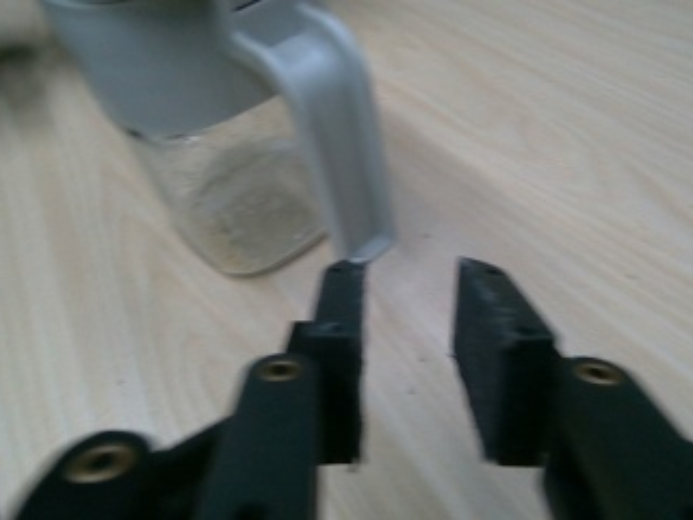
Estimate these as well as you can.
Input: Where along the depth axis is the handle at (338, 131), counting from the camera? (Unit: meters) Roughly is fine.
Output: Maybe 0.12 meters.
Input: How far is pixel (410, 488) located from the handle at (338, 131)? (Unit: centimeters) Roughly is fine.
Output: They're about 10 centimeters apart.
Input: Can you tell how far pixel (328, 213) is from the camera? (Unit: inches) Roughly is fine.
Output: 5 inches from the camera.
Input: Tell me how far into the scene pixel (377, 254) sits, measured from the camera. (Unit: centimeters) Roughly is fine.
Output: I'd estimate 15 centimeters.
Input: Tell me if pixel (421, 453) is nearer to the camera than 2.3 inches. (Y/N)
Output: N
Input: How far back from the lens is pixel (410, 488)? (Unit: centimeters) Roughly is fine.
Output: Looks like 13 centimeters.
